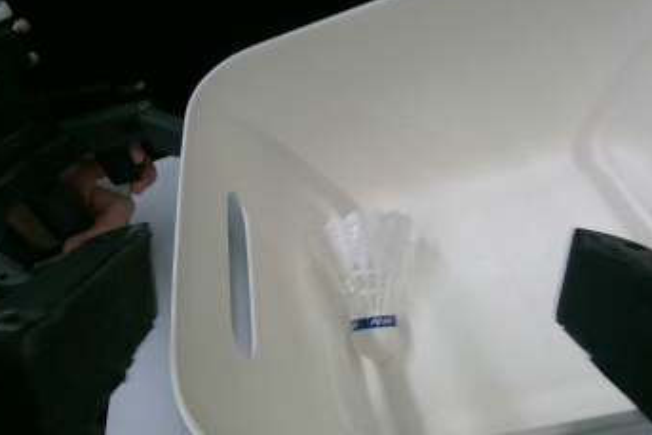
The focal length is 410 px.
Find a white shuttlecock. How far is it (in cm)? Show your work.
Position in the image: (364, 244)
Edges: (362, 211), (362, 352)
Span in pixels = 352 − 211 = 141 px
Real span ≈ 8.4 cm
Distance = focal length × real span / span in pixels = 410 × 8.4 / 141 = 24.4 cm
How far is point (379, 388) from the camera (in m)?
0.238
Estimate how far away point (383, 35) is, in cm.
20.9
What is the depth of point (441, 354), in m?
0.238
